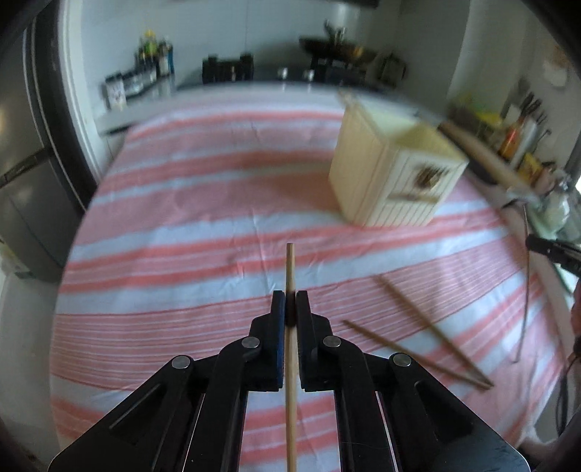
Question: is the striped cloth at pixel 187,218 behind the cream ribbed holder at pixel 392,177 depth-wise
Answer: yes

Question: is the surface at 375,79 behind the chopstick at pixel 290,269 depth-wise
Answer: yes

Question: is the surface at 302,150 behind the surface at 143,301 depth-wise
Answer: yes

Question: is the surface at 407,112 behind the surface at 446,337 depth-wise
Answer: yes

Question: is the surface at 170,335 behind the surface at 382,277 depth-wise
Answer: no

Question: Between the chopstick at pixel 290,269 and the striped cloth at pixel 187,218, what's the distance? (in inches)
Answer: 7.5 inches

Question: how far the cream ribbed holder at pixel 392,177 from the surface at 446,337
(in inches)
Answer: 8.0 inches

Question: How long would a straight line from the surface at 302,150 to the surface at 143,301 be? (in inches)
Answer: 14.2 inches

